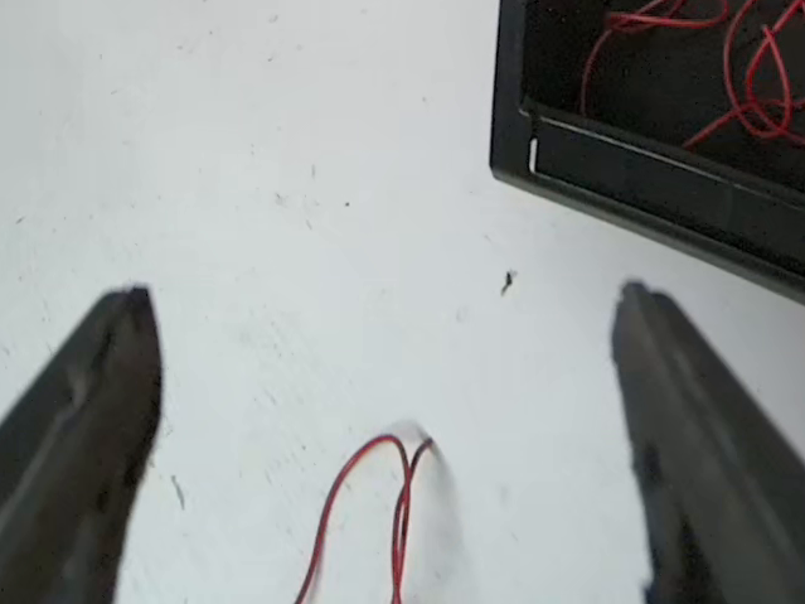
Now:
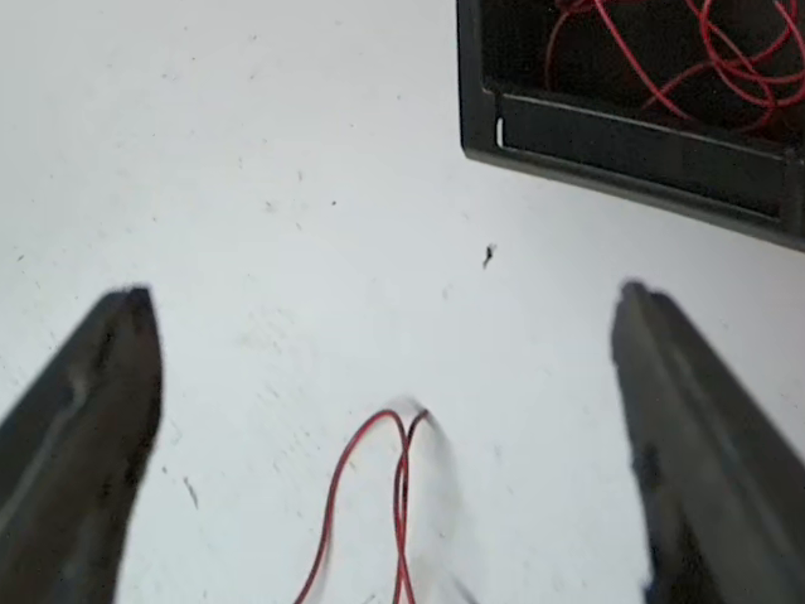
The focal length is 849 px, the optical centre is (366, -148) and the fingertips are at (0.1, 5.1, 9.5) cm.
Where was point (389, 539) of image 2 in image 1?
[384, 572]
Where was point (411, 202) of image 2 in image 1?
[429, 216]
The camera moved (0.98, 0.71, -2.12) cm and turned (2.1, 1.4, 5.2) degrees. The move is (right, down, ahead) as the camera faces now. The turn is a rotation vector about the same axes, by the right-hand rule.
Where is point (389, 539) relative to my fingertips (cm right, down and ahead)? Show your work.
In image 1: (384, 572)
Lens distortion: small
With the camera's turn undone = (384, 572) rotated by (-2.1, -1.4, -5.2) degrees = (432, 622)
Parallax in y = 622 - 539 = 83 px
Pixels from centre = 622 - (-148) = 770 px
Depth = (focal length * move down - pixels from centre * move ahead) / parallax = (849 * 0.71 - 770 * (-2.12)) / 83 = (602.79 - (-1632.4)) / 83 = 2235.19 / 83 = 26.9 cm
Right of the camera ~ 0.7 cm
Down from the camera ~ 20.4 cm
From the fingertips = (right, down, depth) - fingertips = (0.7, 20.4, 26.9) - (0.1, 5.1, 9.5) = (0.6, 15.3, 17.4) cm
Is that point where the fingertips would close? no
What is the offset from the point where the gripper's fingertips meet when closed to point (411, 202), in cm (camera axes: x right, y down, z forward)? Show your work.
In image 1: (429, 216)
Lens distortion: small
With the camera's turn undone = (429, 216) rotated by (-2.1, -1.4, -5.2) degrees = (444, 246)
Parallax in y = 246 - 202 = 44 px
Pixels from centre = 246 - (-148) = 394 px
Depth = (focal length * move down - pixels from centre * move ahead) / parallax = (849 * 0.71 - 394 * (-2.12)) / 44 = (602.79 - (-835.28)) / 44 = 1438.07 / 44 = 32.7 cm
Right of the camera ~ 1.7 cm
Down from the camera ~ 12.6 cm
From the fingertips = (right, down, depth) - fingertips = (1.7, 12.6, 32.7) - (0.1, 5.1, 9.5) = (1.6, 7.5, 23.2) cm
Is that point where the fingertips would close? no
